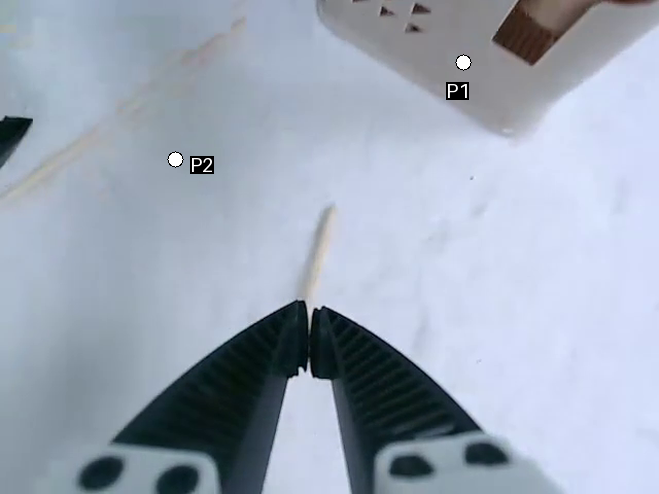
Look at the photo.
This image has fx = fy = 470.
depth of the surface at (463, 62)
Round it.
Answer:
I'd estimate 10 inches.
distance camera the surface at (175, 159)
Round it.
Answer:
That's 10 inches.
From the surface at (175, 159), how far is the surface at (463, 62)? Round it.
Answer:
approx 6 inches
